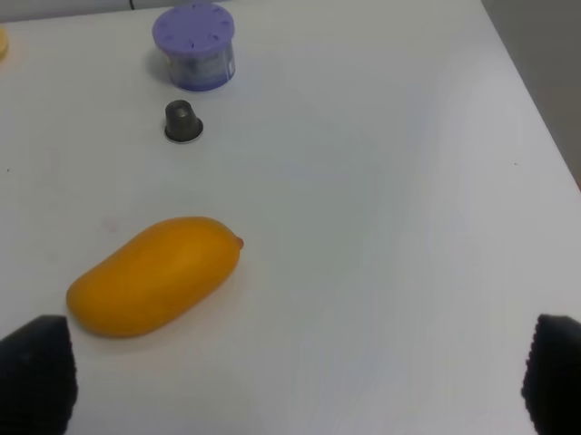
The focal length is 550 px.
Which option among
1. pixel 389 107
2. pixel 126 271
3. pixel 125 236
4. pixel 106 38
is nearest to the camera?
pixel 126 271

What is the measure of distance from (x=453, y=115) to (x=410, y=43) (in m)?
0.116

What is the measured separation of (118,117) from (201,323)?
0.243 metres

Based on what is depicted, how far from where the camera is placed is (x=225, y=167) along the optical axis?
0.488 meters

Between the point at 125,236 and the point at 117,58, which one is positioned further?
the point at 117,58

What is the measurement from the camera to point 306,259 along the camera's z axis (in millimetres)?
426

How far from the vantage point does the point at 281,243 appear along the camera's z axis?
0.437m

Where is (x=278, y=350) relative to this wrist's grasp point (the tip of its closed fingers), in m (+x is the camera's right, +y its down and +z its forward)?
(-0.012, 0.060, 0.262)

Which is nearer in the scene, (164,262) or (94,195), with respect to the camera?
(164,262)

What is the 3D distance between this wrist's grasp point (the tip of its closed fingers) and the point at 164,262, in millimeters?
263

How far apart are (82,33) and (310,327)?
438 millimetres

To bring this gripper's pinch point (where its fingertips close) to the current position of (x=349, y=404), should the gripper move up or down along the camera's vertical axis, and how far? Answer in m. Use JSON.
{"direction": "down", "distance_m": 0.089}

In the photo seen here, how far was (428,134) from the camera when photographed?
505mm

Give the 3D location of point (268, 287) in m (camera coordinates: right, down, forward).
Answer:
(-0.015, 0.050, 0.413)

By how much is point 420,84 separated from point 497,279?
22.7 centimetres

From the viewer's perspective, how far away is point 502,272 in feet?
1.356

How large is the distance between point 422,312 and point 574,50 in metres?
0.539

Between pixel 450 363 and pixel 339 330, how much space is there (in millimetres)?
77

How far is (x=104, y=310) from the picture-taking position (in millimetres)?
359

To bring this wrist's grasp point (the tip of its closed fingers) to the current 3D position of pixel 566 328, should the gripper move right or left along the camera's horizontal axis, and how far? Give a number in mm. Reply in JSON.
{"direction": "right", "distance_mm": 52}

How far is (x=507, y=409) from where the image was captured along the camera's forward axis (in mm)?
352

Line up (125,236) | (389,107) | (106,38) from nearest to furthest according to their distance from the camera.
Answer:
1. (125,236)
2. (389,107)
3. (106,38)

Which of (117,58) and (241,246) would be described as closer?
(241,246)

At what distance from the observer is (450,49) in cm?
57.9

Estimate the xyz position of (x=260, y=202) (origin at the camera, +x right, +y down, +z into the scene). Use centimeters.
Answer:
(-2.3, -1.6, 46.3)

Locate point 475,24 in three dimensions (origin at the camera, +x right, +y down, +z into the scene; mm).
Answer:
(204, -216, 605)

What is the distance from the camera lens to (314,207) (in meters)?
0.457
